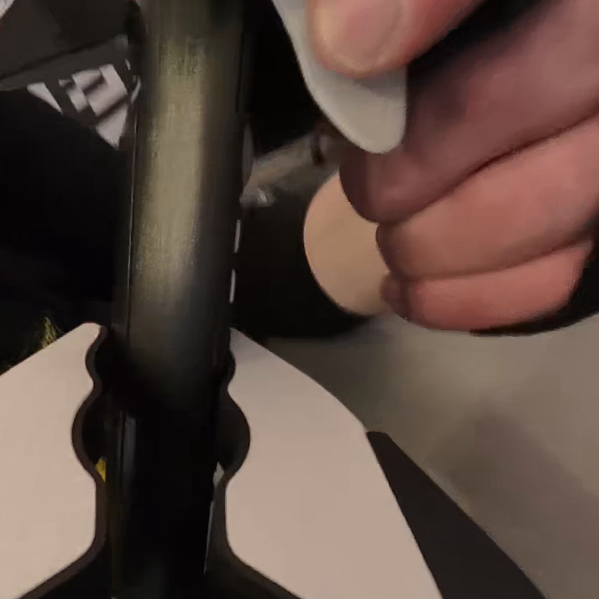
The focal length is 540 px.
Prompt: Who's farther from the camera here, point (315, 526) or point (530, 258)?
Response: Point (530, 258)

Prompt: Tell me the distance between the camera and point (74, 69). (Unit: mm)
Response: 137 mm

Prompt: Where along the depth axis is point (143, 569), counting from the camera, in mm?
Response: 108 mm

Prompt: How far away from the viewer does point (178, 1) sit, in mm?
Response: 97 mm

Prompt: what is distance of point (360, 158) to the camera
(Unit: mm)
Response: 138 mm

Prompt: Are the camera and point (416, 131) more than 200 mm apart? Write 1 for yes and 0 for no.
Response: 0

